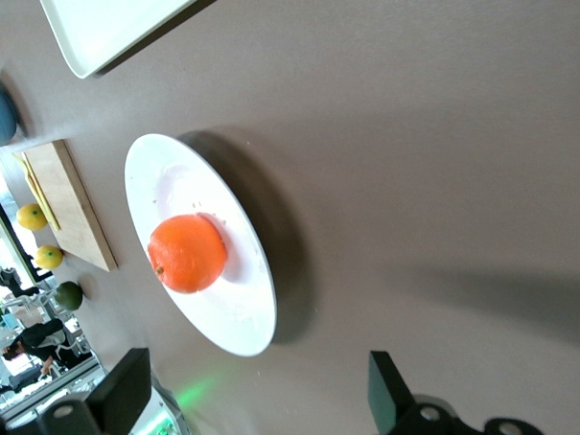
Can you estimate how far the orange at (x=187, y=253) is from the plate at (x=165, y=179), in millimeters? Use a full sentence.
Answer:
From the plate at (x=165, y=179) to the orange at (x=187, y=253) it is 84mm.
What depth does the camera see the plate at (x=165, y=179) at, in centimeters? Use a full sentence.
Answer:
The z-distance from the camera to the plate at (x=165, y=179) is 35.7cm.
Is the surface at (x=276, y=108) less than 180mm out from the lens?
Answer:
no
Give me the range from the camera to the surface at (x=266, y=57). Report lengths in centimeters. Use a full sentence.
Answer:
The surface at (x=266, y=57) sits 23.2cm from the camera.
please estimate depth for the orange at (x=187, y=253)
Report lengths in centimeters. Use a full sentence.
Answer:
The camera is separated from the orange at (x=187, y=253) by 31.7cm.
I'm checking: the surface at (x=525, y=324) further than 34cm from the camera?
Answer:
no
